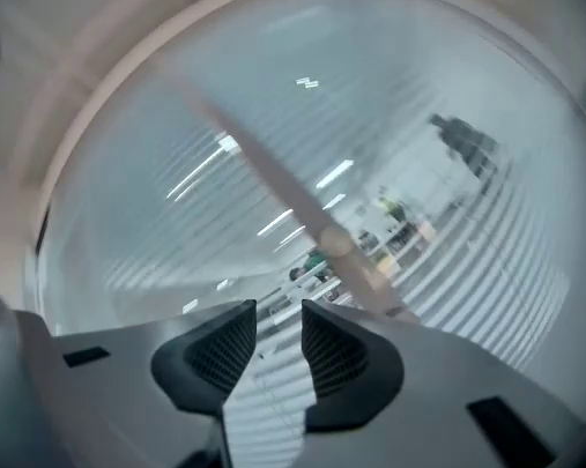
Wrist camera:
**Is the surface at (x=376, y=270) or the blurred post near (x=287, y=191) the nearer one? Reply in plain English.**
In the comparison between the surface at (x=376, y=270) and the blurred post near (x=287, y=191), the closer to the camera is the surface at (x=376, y=270).

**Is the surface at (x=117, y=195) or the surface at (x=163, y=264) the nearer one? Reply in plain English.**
In the comparison between the surface at (x=117, y=195) and the surface at (x=163, y=264), the closer to the camera is the surface at (x=163, y=264).

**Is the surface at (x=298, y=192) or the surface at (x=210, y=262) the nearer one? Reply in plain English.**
In the comparison between the surface at (x=298, y=192) and the surface at (x=210, y=262), the closer to the camera is the surface at (x=298, y=192).

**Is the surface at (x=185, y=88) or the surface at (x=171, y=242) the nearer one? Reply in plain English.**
In the comparison between the surface at (x=185, y=88) and the surface at (x=171, y=242), the closer to the camera is the surface at (x=171, y=242).

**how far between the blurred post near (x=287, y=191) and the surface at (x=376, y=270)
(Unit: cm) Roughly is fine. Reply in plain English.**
Taking depth into account, the blurred post near (x=287, y=191) and the surface at (x=376, y=270) are 12cm apart.

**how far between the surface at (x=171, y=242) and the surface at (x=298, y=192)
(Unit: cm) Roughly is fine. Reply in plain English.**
The surface at (x=171, y=242) and the surface at (x=298, y=192) sit about 21cm from each other.

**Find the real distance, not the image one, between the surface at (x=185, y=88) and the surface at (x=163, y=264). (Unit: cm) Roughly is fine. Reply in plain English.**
A string stretched from the surface at (x=185, y=88) to the surface at (x=163, y=264) would measure 42cm.

